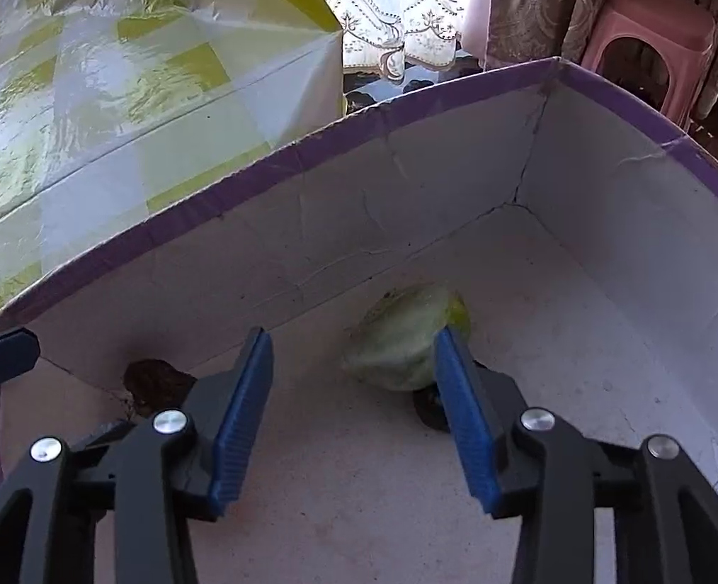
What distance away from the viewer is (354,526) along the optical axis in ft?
0.652

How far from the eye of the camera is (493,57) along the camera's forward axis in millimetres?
964

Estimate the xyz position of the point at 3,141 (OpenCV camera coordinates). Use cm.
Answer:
(-23.3, -8.8, 20.2)

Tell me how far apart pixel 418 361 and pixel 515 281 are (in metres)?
0.104

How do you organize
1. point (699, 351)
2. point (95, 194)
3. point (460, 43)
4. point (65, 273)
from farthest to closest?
point (460, 43), point (699, 351), point (95, 194), point (65, 273)

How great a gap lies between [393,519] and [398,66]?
42.14 inches

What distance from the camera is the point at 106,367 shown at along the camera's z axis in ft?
0.646

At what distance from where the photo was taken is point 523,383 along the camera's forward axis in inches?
8.93

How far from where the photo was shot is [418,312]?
19.3 centimetres

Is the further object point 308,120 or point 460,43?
point 460,43

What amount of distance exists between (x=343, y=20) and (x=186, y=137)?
0.908m

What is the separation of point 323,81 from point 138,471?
179 millimetres

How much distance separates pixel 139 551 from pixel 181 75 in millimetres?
229

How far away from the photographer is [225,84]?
194mm

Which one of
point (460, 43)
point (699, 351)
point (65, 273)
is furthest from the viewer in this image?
point (460, 43)

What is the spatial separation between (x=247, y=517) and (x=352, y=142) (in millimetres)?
191

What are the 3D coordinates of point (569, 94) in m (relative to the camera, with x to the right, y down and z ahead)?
(0.111, -0.099, 0.191)

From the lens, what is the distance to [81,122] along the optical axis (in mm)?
196

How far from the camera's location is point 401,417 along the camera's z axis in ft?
0.733

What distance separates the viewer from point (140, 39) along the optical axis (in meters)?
0.235

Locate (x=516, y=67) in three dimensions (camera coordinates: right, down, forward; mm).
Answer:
(77, -105, 179)

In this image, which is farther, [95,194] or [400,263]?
[400,263]

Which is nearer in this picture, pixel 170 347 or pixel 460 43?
pixel 170 347
